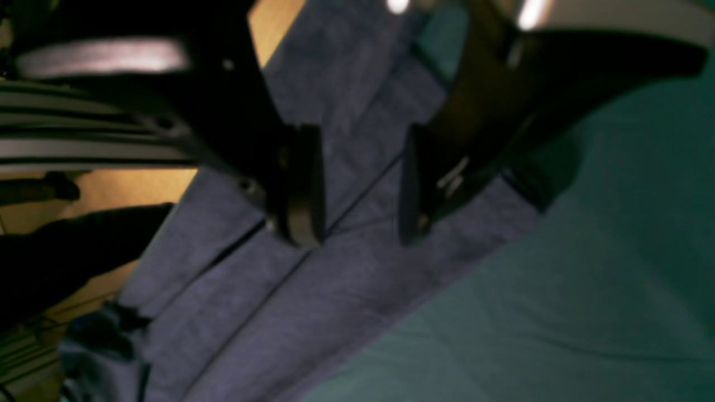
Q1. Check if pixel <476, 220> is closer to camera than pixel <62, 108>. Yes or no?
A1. yes

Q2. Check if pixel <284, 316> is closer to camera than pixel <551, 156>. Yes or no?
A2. no

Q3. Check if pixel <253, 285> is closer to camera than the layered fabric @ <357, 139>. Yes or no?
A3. no

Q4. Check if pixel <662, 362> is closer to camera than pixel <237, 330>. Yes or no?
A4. yes

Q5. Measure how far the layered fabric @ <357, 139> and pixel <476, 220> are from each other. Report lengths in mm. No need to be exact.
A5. 113 millimetres

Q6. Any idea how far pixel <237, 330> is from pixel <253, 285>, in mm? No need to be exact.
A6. 54 millimetres

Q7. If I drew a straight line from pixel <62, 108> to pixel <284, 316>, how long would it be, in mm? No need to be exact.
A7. 289 millimetres

